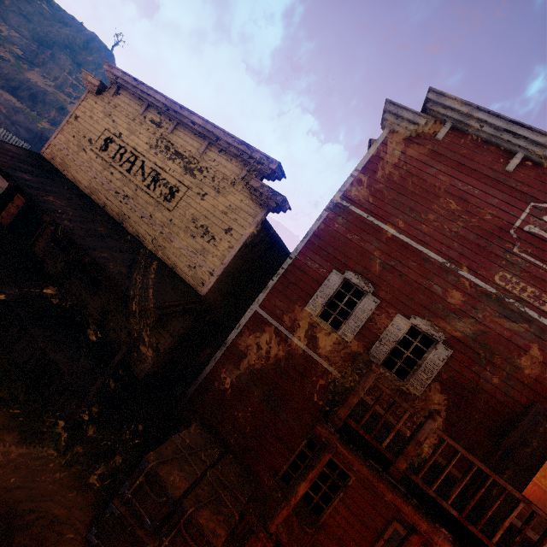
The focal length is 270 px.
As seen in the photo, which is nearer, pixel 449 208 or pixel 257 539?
pixel 257 539

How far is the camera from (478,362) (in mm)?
6480

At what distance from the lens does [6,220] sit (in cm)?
1130

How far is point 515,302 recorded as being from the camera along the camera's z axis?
651 centimetres

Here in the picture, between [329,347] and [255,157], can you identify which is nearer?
[329,347]

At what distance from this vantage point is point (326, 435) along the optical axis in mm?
4051

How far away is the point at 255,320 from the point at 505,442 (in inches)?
235

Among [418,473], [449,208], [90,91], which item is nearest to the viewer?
[418,473]

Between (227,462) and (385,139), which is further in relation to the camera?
(385,139)

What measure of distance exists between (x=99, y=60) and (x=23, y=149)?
57.4 metres

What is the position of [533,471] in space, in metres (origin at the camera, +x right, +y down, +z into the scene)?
(5.46, 4.15, 5.73)

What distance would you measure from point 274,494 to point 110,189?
1097 centimetres

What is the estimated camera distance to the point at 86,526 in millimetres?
5352

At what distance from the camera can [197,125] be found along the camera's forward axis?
31.1 feet

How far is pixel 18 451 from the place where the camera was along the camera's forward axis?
5680mm

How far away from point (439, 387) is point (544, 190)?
5.54m

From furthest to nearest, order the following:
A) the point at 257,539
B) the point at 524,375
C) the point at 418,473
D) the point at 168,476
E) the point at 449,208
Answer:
the point at 449,208, the point at 524,375, the point at 168,476, the point at 257,539, the point at 418,473

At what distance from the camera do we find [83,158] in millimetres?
10852

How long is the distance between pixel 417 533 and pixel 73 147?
1533 cm

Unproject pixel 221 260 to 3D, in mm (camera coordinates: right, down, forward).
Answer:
(-1613, -413, 8531)

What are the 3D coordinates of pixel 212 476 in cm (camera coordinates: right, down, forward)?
(-134, 444, 598)

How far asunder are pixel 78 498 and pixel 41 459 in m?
1.16

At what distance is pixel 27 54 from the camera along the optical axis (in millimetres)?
38125
